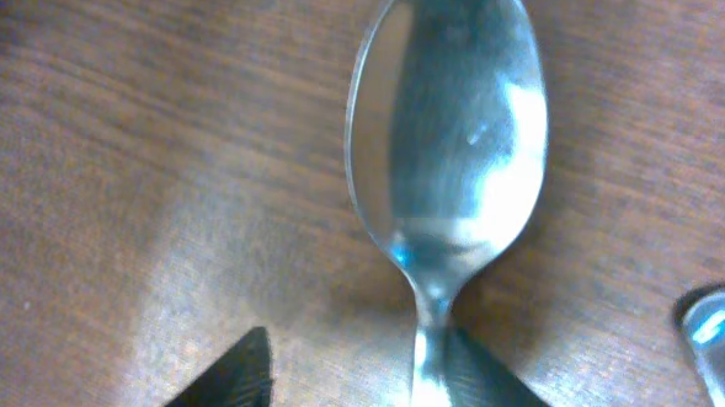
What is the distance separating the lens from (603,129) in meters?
0.09

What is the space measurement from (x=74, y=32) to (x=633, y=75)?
14.3 cm

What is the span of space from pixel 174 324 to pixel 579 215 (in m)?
0.11

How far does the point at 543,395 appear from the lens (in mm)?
96

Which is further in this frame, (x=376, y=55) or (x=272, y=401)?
(x=272, y=401)

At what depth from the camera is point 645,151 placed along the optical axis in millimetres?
87

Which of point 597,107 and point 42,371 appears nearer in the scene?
point 597,107

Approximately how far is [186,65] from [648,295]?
125 mm

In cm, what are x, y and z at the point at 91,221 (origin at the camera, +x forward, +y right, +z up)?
(11.4, -7.9, -0.5)

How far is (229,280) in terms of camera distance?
0.11 metres

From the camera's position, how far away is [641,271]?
0.09m

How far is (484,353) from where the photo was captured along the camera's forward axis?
0.08 metres

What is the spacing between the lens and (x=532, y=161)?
0.08m

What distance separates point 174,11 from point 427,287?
95mm

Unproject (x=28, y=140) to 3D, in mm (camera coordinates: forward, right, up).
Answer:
(115, -99, 19)

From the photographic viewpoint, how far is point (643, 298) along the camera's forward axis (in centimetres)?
9.0

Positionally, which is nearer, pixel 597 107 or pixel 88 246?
pixel 597 107

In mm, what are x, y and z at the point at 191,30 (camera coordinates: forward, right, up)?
(103, -45, 46)

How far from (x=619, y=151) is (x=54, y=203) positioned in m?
0.15

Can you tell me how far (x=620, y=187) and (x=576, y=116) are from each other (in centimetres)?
1.9

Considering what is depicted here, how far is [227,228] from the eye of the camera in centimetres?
10.6
